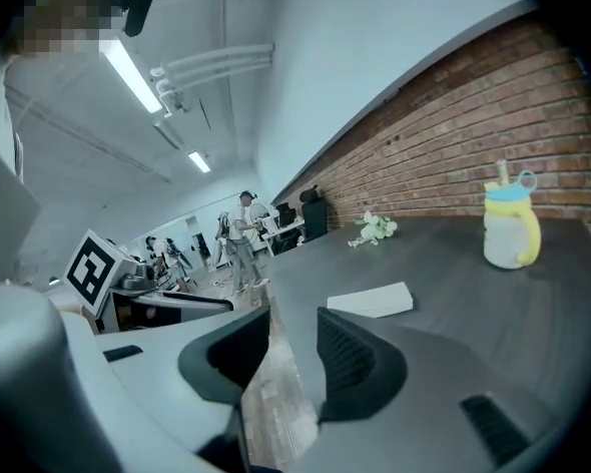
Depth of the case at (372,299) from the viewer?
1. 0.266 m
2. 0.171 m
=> 1.
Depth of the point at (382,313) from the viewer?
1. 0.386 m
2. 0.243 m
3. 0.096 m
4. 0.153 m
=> 2.
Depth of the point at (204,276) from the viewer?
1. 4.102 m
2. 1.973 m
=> 1.
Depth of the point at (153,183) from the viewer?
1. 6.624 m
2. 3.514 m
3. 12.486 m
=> 2.
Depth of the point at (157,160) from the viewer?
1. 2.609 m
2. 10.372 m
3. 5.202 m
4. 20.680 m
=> 1.
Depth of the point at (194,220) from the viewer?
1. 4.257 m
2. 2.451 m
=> 1.
